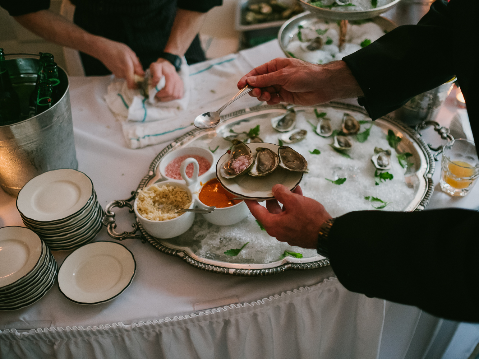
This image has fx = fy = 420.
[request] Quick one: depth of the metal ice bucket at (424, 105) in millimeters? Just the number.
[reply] 909
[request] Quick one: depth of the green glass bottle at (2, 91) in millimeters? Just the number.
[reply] 764
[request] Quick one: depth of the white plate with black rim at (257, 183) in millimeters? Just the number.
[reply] 697
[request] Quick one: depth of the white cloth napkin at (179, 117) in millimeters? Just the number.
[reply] 1001
